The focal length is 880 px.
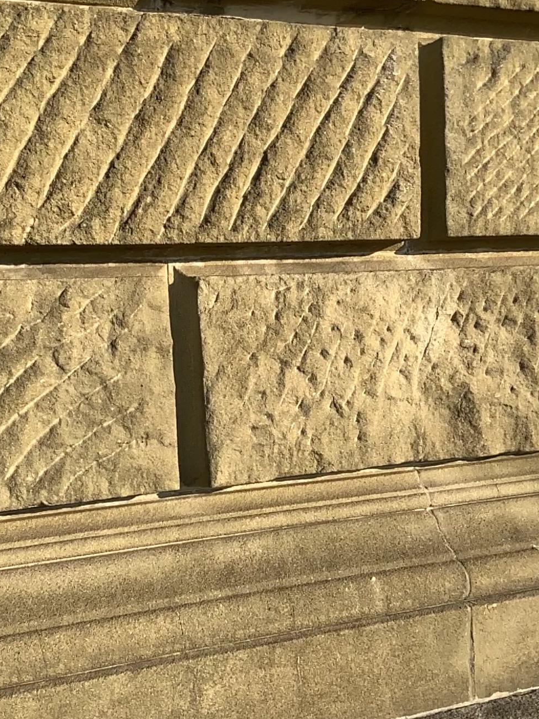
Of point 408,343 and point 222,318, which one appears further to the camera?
point 408,343

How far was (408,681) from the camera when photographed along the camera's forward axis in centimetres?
189

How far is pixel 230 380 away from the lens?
1824mm

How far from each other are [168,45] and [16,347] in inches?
26.2

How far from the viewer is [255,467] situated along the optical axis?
6.09 feet

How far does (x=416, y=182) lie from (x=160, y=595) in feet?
3.45

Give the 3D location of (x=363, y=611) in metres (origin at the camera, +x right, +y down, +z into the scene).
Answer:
(0.20, 0.53, 1.84)

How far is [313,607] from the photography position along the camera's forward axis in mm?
1812

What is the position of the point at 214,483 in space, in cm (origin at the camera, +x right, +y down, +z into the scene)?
(-12, 27, 186)

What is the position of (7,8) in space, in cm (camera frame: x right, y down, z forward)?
(-48, -64, 161)

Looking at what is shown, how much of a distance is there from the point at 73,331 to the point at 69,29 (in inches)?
22.4

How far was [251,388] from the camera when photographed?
6.03 feet

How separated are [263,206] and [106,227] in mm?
334

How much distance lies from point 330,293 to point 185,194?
15.1 inches

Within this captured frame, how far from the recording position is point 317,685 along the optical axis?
1.81 metres

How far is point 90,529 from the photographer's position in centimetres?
179

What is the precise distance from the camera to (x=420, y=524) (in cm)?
202

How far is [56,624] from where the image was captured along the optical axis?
1.65m

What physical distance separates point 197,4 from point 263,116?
0.26 metres
